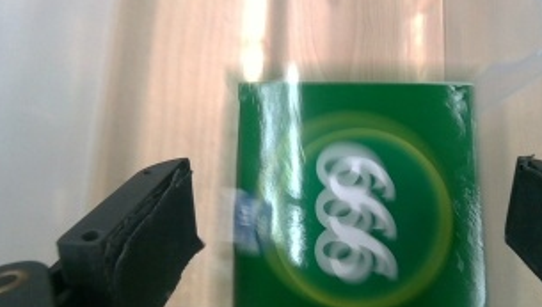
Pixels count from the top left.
Q: Guess how far pixel 240,16 is from the lens. (Unit: inches) A rough figure will do. Write numbers in words.
A: eight inches
Q: How far is pixel 39,116 located from pixel 445,57, in inches? A rough figure will do. Write numbers in words.
A: nine inches
Q: Guess how far pixel 48,146 is from the lens. (Unit: inches) A rough figure will do. Write numbers in words.
A: nine inches
Q: Report the depth value at pixel 519,119. (Unit: inches) A rough figure will do. Write numbers in words.
A: seven inches
Q: Judge whether pixel 192,48 lies more than 4 inches away from the camera. Return a boolean.
A: true
Q: What's the camera depth reading for pixel 445,57, in inches? A rough figure will do. Write numbers in words.
A: eight inches
